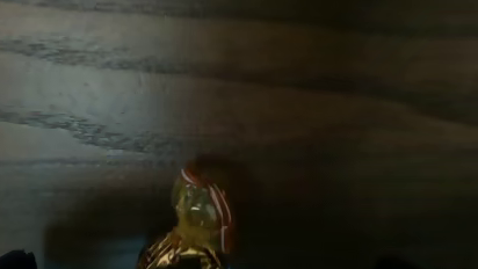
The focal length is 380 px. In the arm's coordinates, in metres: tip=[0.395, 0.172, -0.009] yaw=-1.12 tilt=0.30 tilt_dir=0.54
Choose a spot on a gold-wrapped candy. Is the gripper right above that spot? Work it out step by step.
Gold-wrapped candy: pixel (185, 259)
Spot straight below the gripper: (210, 255)
Gap right in the picture ~ -0.006 m
Gap up in the picture ~ 0.004 m
Picture right, in the arm's axes = (cos(yaw), sin(yaw)) = (cos(-1.12), sin(-1.12)) = (0.436, -0.900)
Picture up, in the arm's axes = (-sin(yaw), cos(yaw)) = (0.900, 0.436)
Move = gap right * picture right + gap up * picture up = -0.006 * (0.436, -0.900) + 0.004 * (0.900, 0.436) = (0.001, 0.007) m
Goal = tip + move = (0.395, 0.172) + (0.001, 0.007) = (0.396, 0.179) m
Distance to move = sqrt(0.001**2 + 0.007**2) = 0.007 m
Lined up (within 0.02 m)? 0.007 < 0.02, so yes
